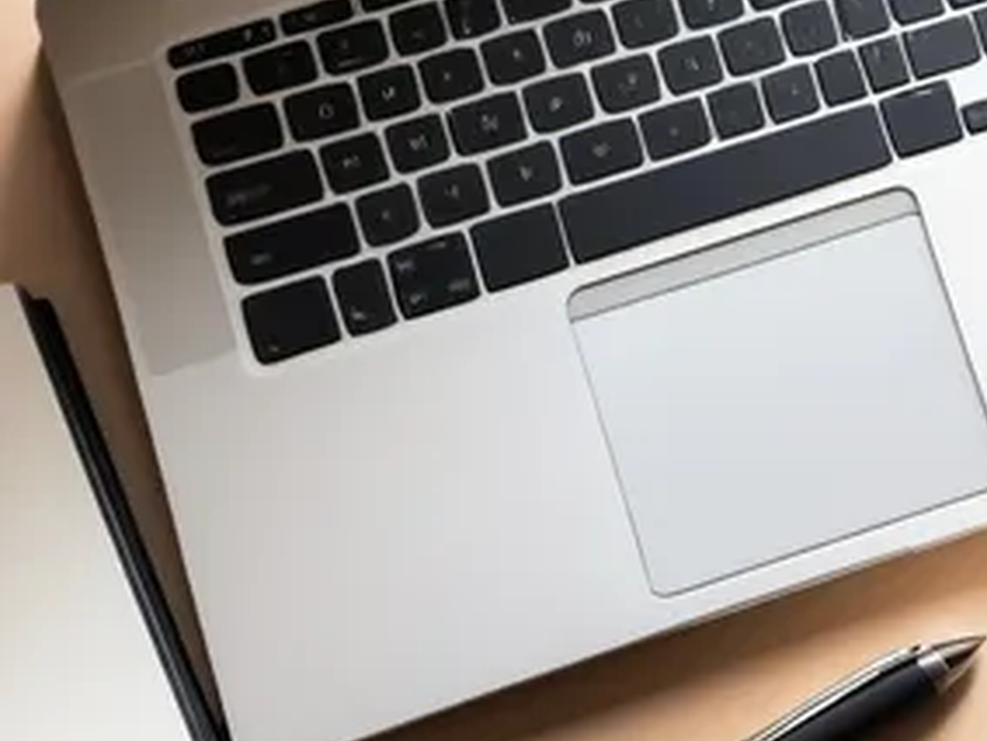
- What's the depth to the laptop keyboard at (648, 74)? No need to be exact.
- Depth: 93 cm.
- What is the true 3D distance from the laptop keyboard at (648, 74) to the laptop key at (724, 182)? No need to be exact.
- Roughly 4 cm.
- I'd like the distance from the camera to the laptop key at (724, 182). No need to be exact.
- That's 93 cm.
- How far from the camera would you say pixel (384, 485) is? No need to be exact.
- 90 cm, roughly.
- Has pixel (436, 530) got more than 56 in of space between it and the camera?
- no
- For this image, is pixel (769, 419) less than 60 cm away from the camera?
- no
